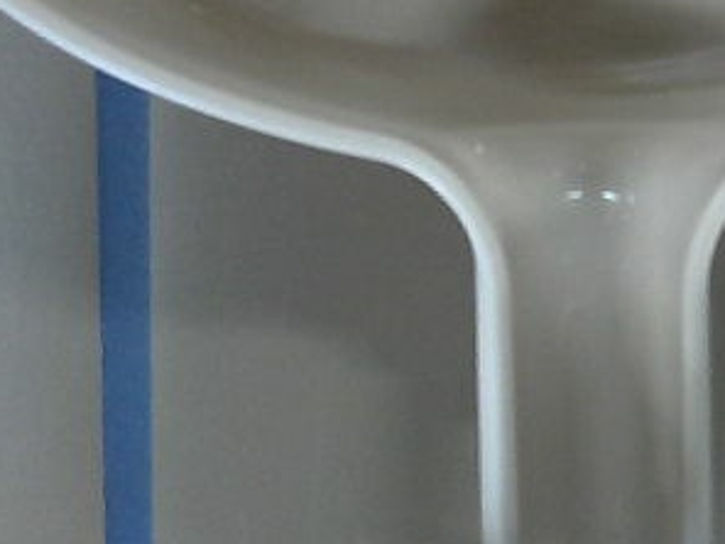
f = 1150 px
depth to the spot at pixel (424, 260) = 8.8 in
the spot at pixel (99, 412) vs the spot at pixel (513, 479) farther = The spot at pixel (99, 412)
the spot at pixel (297, 160) observed depth = 8.8 in
camera-to-spot at pixel (510, 84) distance = 7.6 in
camera depth of the spot at pixel (52, 209) = 9.0 in
the spot at pixel (197, 496) depth value = 9.4 in
